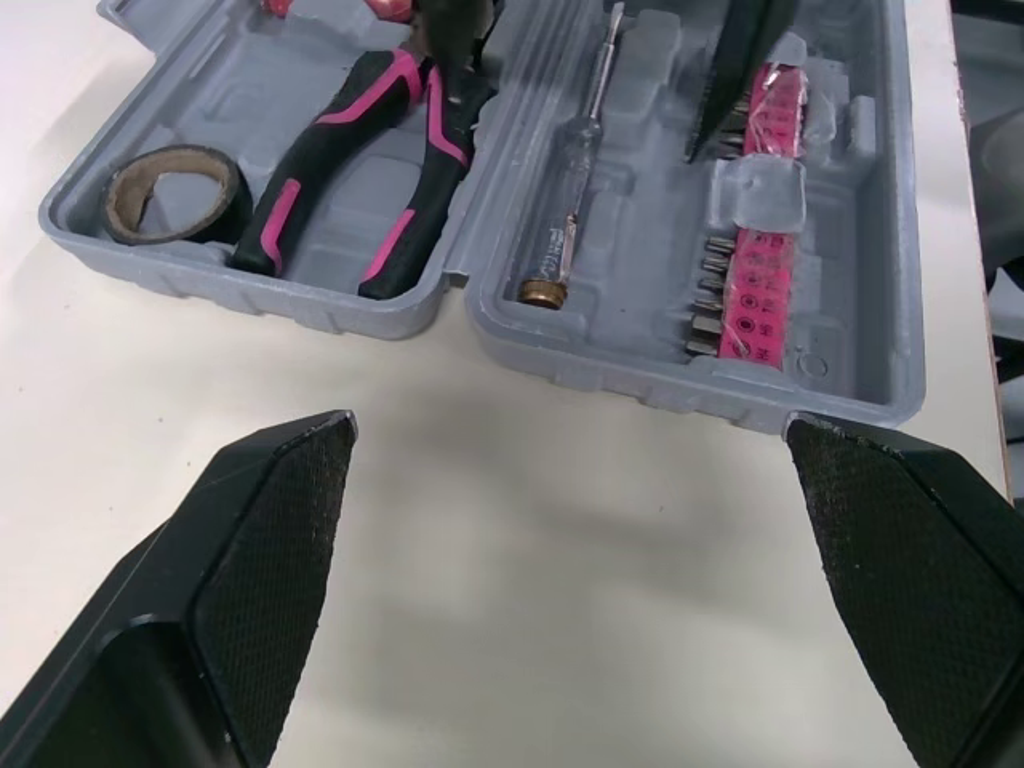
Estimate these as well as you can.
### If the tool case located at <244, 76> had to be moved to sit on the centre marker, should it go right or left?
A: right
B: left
A

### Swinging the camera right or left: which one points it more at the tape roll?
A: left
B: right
A

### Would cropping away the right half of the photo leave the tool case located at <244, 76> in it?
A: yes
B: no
A

